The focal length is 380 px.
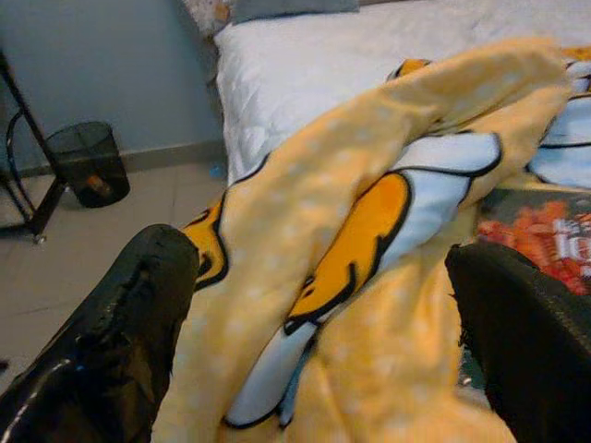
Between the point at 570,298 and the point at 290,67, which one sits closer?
the point at 570,298

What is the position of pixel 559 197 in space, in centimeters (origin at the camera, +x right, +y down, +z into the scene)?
(21.7, -1.9, 30.8)

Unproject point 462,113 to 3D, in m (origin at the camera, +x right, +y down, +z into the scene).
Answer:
(0.157, -0.100, 0.354)

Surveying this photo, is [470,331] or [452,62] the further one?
[452,62]

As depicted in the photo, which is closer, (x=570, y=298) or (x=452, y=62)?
(x=570, y=298)

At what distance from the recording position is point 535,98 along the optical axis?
1.207ft

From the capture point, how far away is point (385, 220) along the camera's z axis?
0.864ft

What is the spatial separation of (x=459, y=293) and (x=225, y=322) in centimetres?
18.6

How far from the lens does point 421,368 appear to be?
0.693 feet

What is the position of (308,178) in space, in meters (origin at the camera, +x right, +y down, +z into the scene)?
(0.010, -0.032, 0.294)

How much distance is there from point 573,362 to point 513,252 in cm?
2.9

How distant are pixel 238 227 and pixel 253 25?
1.005 m

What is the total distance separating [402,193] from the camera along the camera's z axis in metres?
0.277

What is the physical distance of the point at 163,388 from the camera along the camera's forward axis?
0.255 feet

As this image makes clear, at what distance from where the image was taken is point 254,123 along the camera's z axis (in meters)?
0.627

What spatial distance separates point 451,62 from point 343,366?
0.289 m

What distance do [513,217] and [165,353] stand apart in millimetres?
303

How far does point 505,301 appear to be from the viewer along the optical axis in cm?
7.7

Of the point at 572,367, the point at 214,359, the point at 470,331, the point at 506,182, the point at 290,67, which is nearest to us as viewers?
the point at 572,367

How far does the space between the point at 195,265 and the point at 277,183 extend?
7.65 inches

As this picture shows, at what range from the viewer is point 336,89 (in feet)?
2.062

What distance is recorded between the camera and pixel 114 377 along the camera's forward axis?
6.1cm

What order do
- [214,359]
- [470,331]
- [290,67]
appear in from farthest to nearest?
1. [290,67]
2. [214,359]
3. [470,331]
